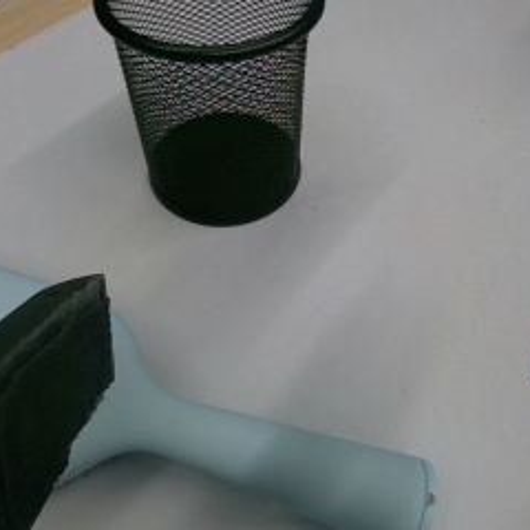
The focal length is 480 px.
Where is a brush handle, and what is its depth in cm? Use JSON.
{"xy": [352, 484], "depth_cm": 15.5}
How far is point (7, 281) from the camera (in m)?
0.179
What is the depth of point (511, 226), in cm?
25.5
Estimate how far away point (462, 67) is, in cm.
33.1
